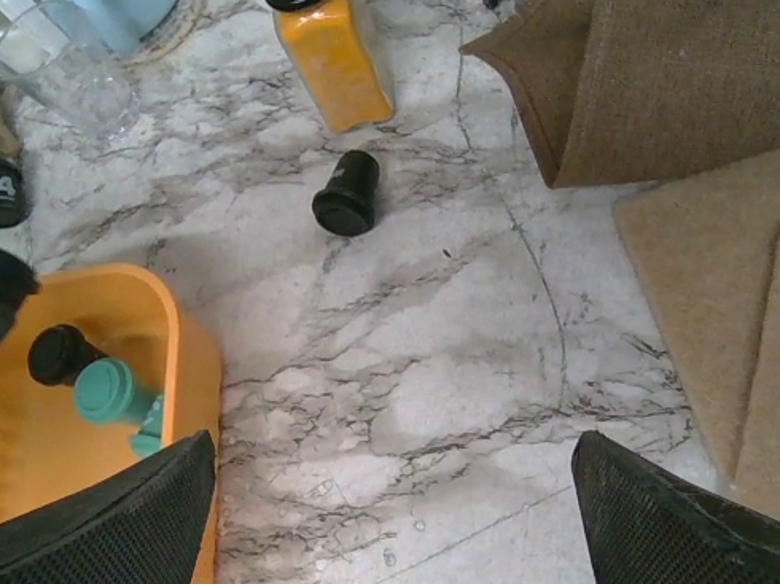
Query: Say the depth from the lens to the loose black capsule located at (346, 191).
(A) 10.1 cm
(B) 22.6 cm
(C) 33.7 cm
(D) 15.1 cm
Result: C
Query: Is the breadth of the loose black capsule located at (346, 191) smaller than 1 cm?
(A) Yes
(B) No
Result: B
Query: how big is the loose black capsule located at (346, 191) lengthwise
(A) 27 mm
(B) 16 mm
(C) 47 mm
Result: C
